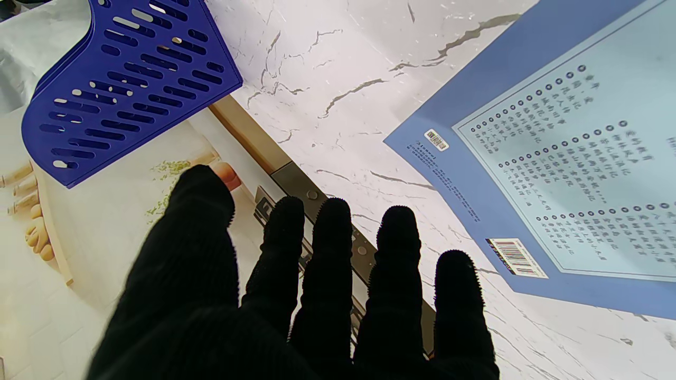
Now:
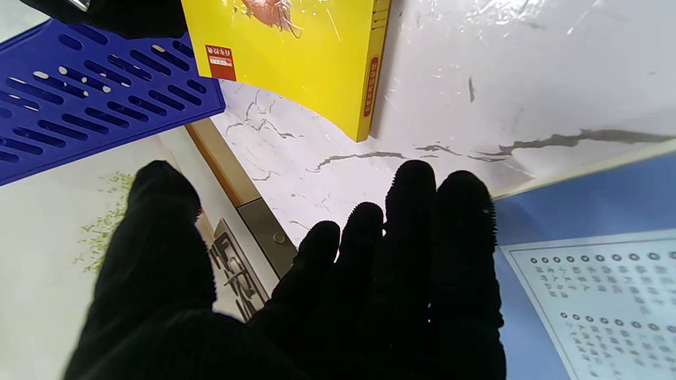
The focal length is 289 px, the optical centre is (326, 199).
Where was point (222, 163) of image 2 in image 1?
[250, 138]
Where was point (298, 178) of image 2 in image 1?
[313, 127]
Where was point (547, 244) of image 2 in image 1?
[475, 113]
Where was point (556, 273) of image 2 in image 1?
[487, 134]
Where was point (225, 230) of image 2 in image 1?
[264, 195]
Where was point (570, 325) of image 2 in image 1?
[506, 172]
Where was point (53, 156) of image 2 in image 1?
[117, 149]
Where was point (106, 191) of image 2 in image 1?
[159, 179]
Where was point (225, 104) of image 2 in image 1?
[241, 78]
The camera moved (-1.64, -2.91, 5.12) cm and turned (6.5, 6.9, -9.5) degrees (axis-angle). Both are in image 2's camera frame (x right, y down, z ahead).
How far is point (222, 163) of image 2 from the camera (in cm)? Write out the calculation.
In image 1: (250, 138)
Lens distortion: small
With the camera's turn undone = (250, 138) rotated by (-6.5, -6.9, 9.5) degrees = (222, 155)
Shift in y = 155 - 163 = -8 px, too small to triangulate
Estimated depth ≈ 73.2 cm
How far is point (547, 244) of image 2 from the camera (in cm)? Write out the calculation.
In image 1: (475, 113)
Lens distortion: small
With the camera's turn undone = (475, 113) rotated by (-6.5, -6.9, 9.5) degrees = (439, 172)
Shift in x = 439 - 547 = -108 px
Pixels from centre = 439 - 326 = 113 px
Depth = (focal length · move right - pixels from centre · move ahead) / shift = (289 · (-1.64) - 113 · 5.12) / (-108) = (-473.96 - 578.56) / (-108) = -1052.52 / (-108) = 9.7 cm
